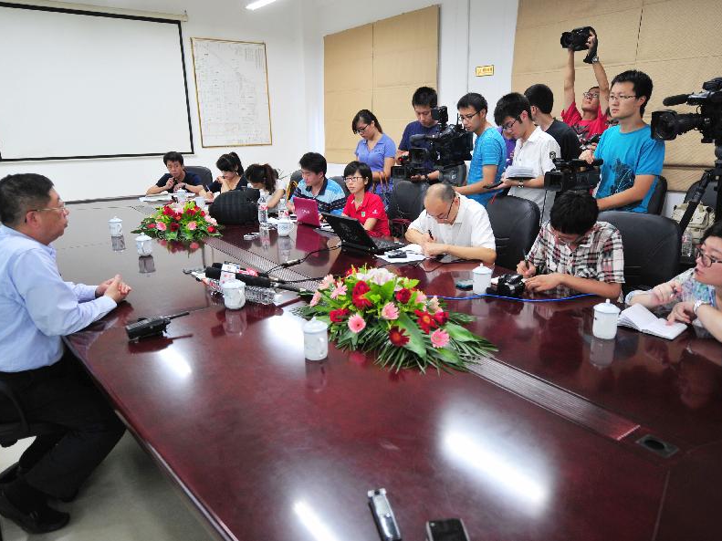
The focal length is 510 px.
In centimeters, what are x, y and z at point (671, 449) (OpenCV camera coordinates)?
(63, 36, 103)

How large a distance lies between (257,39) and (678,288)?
22.2 ft

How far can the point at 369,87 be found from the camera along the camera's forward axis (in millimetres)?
6544

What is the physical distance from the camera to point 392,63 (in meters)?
6.13

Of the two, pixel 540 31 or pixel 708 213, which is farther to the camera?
pixel 540 31

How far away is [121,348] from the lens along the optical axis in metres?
1.55

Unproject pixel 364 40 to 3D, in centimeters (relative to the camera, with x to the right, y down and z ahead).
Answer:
(5, -292, 646)

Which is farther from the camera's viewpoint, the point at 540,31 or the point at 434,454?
the point at 540,31

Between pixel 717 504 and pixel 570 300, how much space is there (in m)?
1.05

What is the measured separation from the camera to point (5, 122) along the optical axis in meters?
5.56

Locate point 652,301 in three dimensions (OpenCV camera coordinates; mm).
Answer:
(988, 105, 1732)

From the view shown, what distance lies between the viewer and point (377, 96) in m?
6.45

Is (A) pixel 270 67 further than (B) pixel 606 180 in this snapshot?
Yes

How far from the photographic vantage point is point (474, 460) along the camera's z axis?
3.28 feet

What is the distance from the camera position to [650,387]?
1262 mm

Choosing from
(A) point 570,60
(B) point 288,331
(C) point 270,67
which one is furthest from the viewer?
(C) point 270,67

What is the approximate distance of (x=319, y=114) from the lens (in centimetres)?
762

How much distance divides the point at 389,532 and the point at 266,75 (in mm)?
7314

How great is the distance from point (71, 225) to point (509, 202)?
2973 millimetres

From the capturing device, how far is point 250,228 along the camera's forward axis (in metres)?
3.38

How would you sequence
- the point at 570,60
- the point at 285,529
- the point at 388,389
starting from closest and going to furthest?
the point at 285,529
the point at 388,389
the point at 570,60

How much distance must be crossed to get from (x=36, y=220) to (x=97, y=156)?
200 inches

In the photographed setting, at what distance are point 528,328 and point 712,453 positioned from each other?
2.15ft
